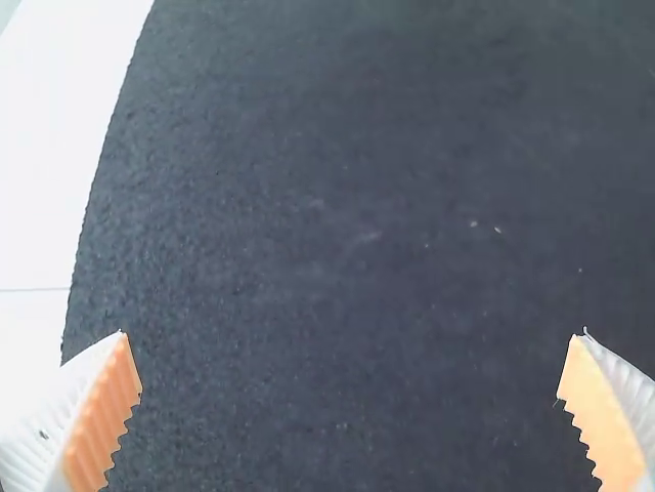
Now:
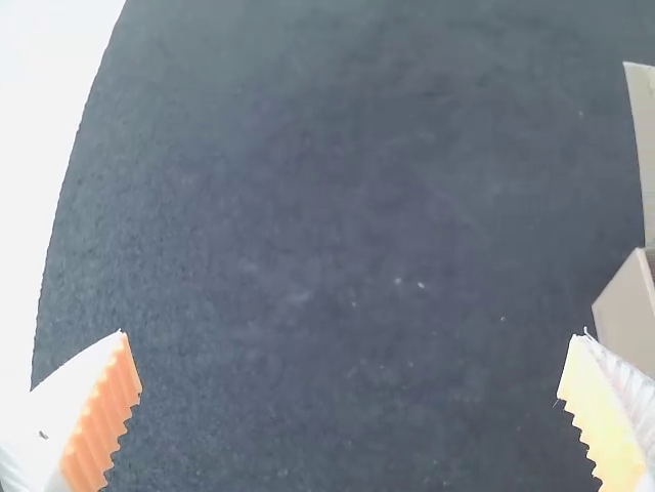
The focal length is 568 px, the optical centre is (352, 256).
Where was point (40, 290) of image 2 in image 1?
[82, 225]
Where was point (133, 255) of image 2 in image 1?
[187, 189]
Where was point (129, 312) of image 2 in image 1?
[180, 247]
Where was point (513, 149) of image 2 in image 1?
[584, 103]
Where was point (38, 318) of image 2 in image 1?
[78, 254]
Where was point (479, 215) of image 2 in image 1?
[553, 165]
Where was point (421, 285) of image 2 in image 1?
[497, 230]
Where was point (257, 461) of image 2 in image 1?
[315, 413]
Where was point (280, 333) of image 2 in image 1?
[346, 274]
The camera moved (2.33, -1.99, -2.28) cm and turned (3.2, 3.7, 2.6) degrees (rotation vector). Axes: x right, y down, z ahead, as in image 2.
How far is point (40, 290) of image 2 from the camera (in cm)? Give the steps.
Same point in image 1: (82, 225)
Lens distortion: too large to triangulate
Estimated depth ≈ 39.9 cm
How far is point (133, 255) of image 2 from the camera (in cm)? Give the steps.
Same point in image 1: (187, 189)
Lens distortion: too large to triangulate
Estimated depth ≈ 41.4 cm
